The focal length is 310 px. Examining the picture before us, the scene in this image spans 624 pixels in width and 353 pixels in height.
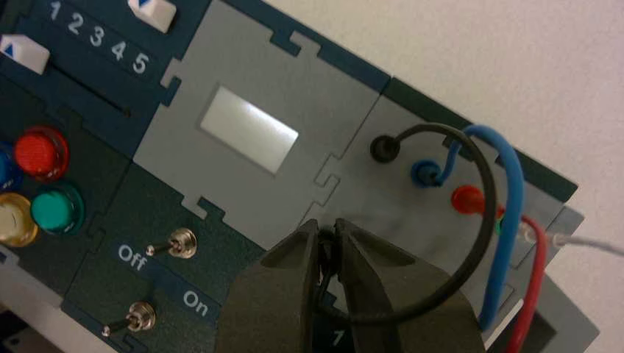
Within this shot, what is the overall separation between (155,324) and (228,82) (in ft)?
0.481

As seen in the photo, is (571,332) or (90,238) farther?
(90,238)

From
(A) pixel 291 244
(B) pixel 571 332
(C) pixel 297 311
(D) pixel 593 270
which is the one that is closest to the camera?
(C) pixel 297 311

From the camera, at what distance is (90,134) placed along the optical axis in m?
0.178

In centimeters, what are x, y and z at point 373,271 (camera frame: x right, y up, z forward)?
(1.8, -2.5, 8.5)

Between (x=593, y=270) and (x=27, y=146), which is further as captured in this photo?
(x=593, y=270)

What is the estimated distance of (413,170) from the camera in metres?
0.150

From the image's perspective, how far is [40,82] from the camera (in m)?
0.179

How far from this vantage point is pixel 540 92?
0.218 metres

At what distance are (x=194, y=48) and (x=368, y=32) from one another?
5.17 inches

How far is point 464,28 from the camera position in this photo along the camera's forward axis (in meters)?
0.221

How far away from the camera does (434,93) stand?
22.9 cm

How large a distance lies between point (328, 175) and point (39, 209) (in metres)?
0.166

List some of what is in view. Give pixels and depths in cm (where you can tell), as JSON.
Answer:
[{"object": "blue plug", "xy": [424, 173], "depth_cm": 14.8}, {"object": "black wire", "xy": [488, 221]}]

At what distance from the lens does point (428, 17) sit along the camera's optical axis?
8.84 inches

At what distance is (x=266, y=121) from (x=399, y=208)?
0.265 ft

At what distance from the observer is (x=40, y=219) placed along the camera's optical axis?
17.8cm

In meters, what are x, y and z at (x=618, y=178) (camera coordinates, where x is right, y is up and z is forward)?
(0.215, 0.000, 0.215)
